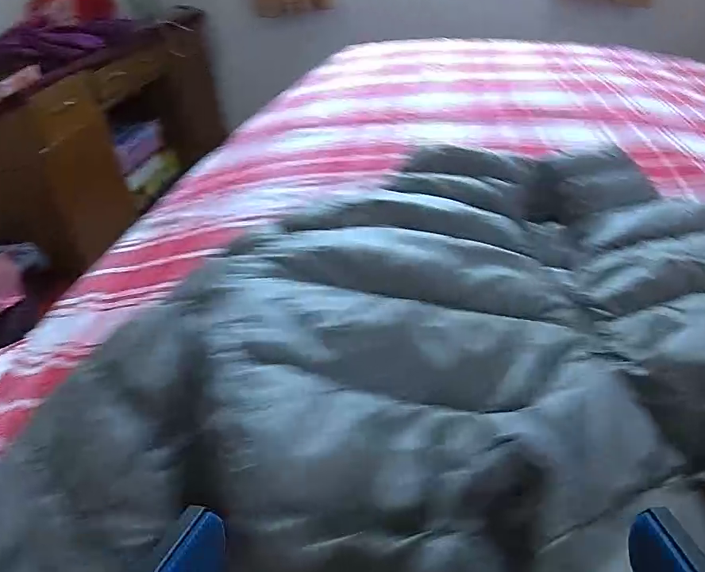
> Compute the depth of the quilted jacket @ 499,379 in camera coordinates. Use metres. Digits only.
0.223
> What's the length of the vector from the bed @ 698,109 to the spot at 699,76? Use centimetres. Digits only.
37.9
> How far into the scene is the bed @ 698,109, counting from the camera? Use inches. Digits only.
23.9
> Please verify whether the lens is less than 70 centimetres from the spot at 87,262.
nope
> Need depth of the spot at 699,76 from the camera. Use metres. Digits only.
0.836
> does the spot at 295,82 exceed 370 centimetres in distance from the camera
nope
